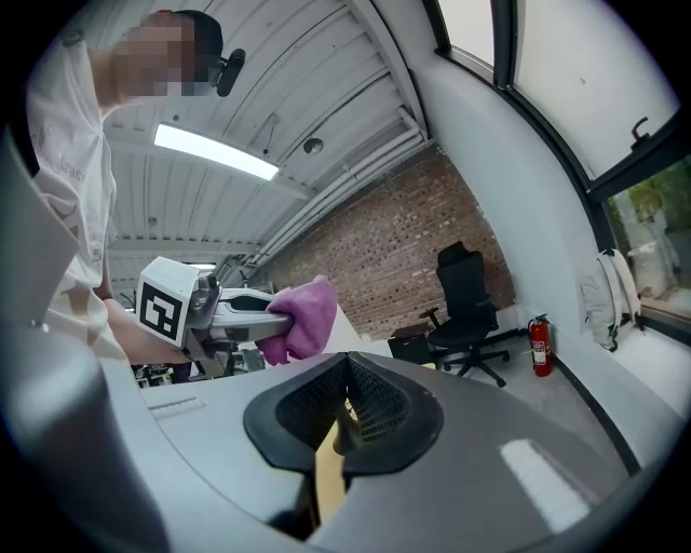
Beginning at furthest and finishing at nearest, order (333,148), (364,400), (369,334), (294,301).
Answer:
(369,334)
(333,148)
(294,301)
(364,400)

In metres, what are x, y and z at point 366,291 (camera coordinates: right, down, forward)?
(0.258, 0.275, 2.303)

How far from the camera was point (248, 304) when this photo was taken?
0.224 meters

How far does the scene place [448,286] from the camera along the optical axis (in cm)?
149.7

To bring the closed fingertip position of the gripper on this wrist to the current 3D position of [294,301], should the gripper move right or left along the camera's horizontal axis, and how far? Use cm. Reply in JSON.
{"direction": "left", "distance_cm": 6.5}

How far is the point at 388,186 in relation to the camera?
6.789 ft

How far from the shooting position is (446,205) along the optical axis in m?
1.699

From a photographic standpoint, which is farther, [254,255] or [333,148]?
[254,255]

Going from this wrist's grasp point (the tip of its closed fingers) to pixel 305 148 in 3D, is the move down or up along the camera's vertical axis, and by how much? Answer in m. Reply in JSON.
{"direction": "up", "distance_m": 1.239}

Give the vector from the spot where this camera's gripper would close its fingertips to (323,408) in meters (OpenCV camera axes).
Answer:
(-0.007, 0.026, -0.030)

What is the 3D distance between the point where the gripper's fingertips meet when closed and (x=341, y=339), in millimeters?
176

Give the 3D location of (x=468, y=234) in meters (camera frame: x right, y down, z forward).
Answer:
(1.361, -0.420, 1.594)

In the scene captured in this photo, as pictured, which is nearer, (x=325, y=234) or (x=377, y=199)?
(x=377, y=199)

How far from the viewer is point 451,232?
1.689 metres

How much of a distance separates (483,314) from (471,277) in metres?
0.356

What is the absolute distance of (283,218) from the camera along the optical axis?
289.3 centimetres

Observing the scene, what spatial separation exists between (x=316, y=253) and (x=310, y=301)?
2.636 metres

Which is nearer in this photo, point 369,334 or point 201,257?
point 369,334

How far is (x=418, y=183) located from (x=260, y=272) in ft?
12.554

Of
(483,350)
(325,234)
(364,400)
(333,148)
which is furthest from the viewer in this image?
(325,234)

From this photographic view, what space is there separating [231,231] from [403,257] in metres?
2.836

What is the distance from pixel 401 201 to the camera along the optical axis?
199.0cm

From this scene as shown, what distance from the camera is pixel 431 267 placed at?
1835 millimetres

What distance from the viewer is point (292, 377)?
7.1 centimetres

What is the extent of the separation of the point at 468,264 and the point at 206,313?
1.703 metres

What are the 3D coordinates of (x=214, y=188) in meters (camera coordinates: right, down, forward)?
(-1.737, -1.080, 1.623)

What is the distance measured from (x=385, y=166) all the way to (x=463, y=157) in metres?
0.996
